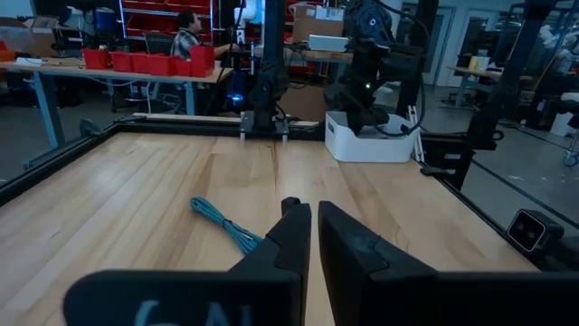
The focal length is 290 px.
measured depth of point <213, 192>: 0.49 m
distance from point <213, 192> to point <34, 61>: 2.52 m
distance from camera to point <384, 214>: 0.46 m
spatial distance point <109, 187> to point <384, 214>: 0.45 m
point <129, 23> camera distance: 3.51 m
